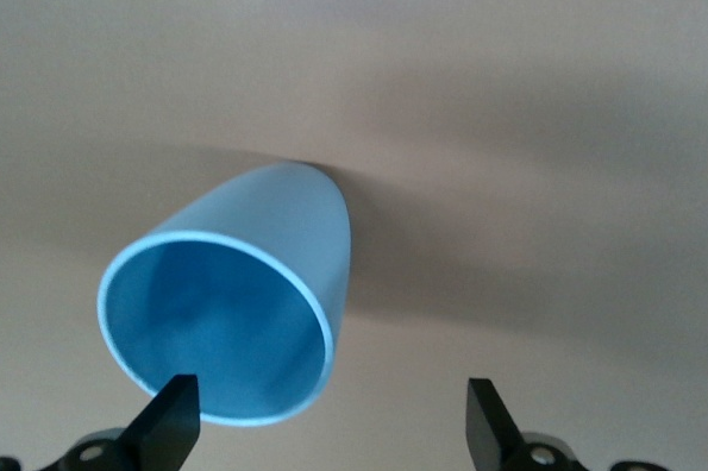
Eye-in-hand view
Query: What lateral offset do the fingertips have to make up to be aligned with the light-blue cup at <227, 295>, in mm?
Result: 53 millimetres to the left
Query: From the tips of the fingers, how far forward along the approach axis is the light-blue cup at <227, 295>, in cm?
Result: approx. 5.1 centimetres
